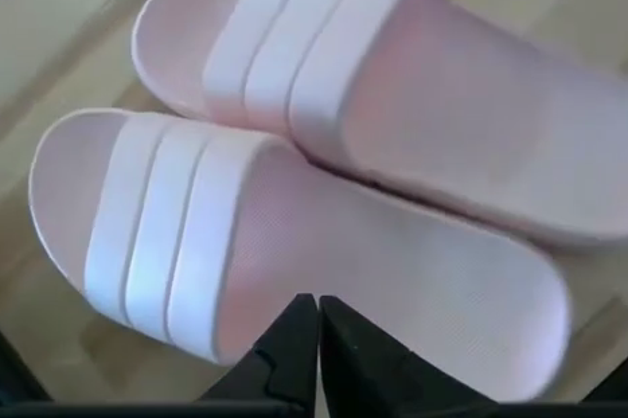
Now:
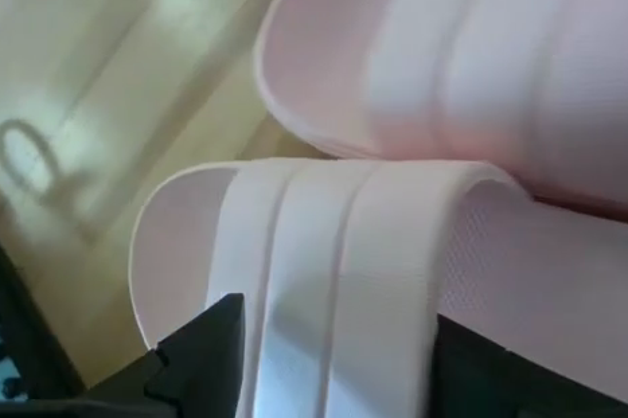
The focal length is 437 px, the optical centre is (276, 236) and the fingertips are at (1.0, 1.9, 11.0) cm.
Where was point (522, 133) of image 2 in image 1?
[283, 118]
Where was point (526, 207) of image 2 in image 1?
[302, 166]
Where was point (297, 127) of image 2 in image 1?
[160, 92]
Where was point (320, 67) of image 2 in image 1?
[180, 52]
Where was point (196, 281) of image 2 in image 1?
[88, 201]
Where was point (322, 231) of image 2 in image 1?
[182, 169]
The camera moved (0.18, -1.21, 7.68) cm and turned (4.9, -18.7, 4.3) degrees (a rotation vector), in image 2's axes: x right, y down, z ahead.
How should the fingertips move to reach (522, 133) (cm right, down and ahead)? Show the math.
Match in image 1: (283, 118)
Lens distortion: small
Without the rotation = (283, 118) rotated by (-4.9, 18.7, -4.3) degrees = (422, 146)
Parallax in x = 422 - 522 = -100 px
Pixels from centre = 422 - 276 = 146 px
Depth = (focal length * move right - pixels from centre * move ahead) / parallax = (437 * 0.18 - 146 * 7.68) / (-100) = (78.66 - 1121.28) / (-100) = -1042.62 / (-100) = 10.4 cm
Right of the camera = (x - centre x) * depth / focal length = (522 - 276) * 10.4 / 437 = 5.9 cm
Down from the camera = (y - centre y) * depth / focal length = (133 - 236) * 10.4 / 437 = -2.5 cm
Offset = (right, down, depth) - fingertips = (5.9, -2.5, 10.4) - (1.0, 1.9, 11.0) = (4.9, -4.4, -0.6) cm
Would the fingertips close on that exact spot? no
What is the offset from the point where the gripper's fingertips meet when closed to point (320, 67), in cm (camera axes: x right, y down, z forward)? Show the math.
Match in image 1: (180, 52)
Lens distortion: small
Without the rotation = (180, 52) rotated by (-4.9, 18.7, -4.3) degrees = (314, 100)
Parallax in y = 100 - 67 = 33 px
Pixels from centre = 100 - 236 = -136 px
Depth = (focal length * move down - pixels from centre * move ahead) / parallax = (437 * (-1.21) - (-136) * 7.68) / 33 = (-528.77 - (-1044.48)) / 33 = 515.71 / 33 = 15.6 cm
Right of the camera = (x - centre x) * depth / focal length = (320 - 276) * 15.6 / 437 = 1.6 cm
Down from the camera = (y - centre y) * depth / focal length = (67 - 236) * 15.6 / 437 = -6.0 cm
Offset = (right, down, depth) - fingertips = (1.6, -6.0, 15.6) - (1.0, 1.9, 11.0) = (0.6, -7.9, 4.6) cm
Would the fingertips close on that exact spot? no
